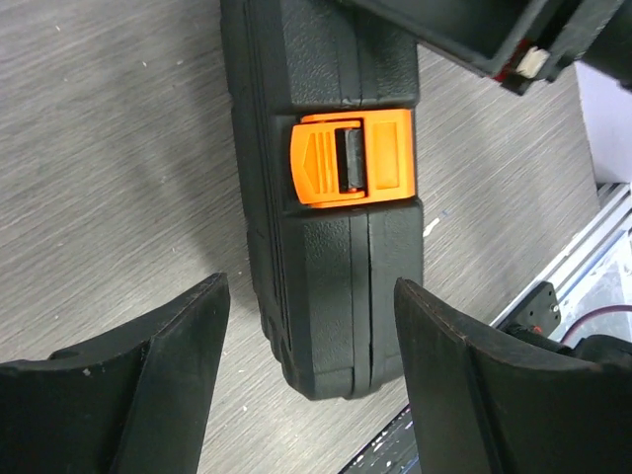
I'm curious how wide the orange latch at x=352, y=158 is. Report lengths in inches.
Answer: 1.4 inches
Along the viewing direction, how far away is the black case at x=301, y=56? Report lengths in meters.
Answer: 0.140 meters
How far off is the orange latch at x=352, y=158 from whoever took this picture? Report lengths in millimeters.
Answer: 151 millimeters
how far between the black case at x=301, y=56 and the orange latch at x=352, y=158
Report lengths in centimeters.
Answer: 4.1 centimeters
